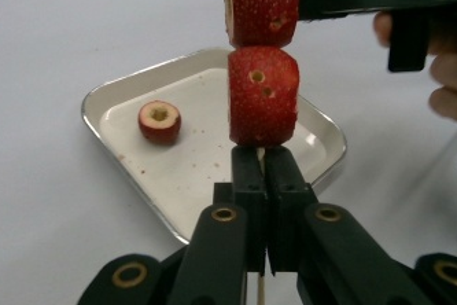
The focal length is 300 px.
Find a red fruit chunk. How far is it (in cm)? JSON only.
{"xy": [262, 69], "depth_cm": 8.4}
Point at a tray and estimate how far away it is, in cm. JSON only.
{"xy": [173, 173], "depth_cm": 19.5}
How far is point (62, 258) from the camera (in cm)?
15.3
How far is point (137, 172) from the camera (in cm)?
19.1
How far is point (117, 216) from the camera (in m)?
0.173
